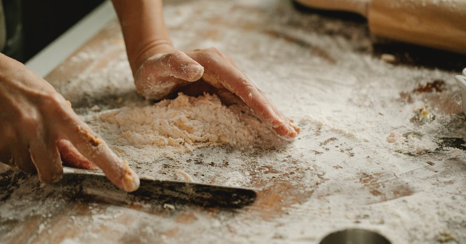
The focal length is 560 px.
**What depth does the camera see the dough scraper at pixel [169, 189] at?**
Maybe 53.4cm.

